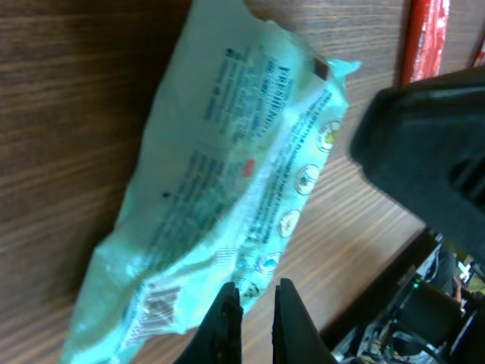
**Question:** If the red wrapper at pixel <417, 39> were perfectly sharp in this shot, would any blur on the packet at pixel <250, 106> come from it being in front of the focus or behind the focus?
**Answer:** in front of the focus

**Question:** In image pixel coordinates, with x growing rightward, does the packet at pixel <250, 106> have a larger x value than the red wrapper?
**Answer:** no

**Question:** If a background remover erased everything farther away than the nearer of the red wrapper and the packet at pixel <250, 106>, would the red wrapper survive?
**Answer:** no

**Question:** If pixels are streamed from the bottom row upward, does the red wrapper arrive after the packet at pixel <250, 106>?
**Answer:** yes

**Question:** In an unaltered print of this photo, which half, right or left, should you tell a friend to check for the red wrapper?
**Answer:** right

